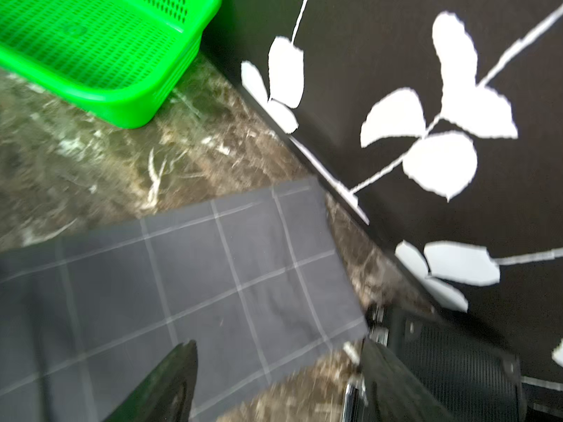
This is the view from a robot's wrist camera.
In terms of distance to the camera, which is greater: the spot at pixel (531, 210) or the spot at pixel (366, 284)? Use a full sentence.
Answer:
Between the spot at pixel (531, 210) and the spot at pixel (366, 284), the object deeper in the scene is the spot at pixel (366, 284).
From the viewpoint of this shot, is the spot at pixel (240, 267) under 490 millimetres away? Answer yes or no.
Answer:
Yes
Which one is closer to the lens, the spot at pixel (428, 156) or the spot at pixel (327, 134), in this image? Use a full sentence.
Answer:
Of the spot at pixel (428, 156) and the spot at pixel (327, 134), the camera is closer to the spot at pixel (428, 156).
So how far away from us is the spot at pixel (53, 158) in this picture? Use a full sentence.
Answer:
The spot at pixel (53, 158) sits 301 millimetres from the camera.
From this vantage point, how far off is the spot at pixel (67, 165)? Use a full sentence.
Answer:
The spot at pixel (67, 165) lies at roughly 303 millimetres from the camera.
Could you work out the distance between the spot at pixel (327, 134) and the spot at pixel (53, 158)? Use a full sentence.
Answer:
The distance separating the spot at pixel (327, 134) and the spot at pixel (53, 158) is roughly 369 millimetres.
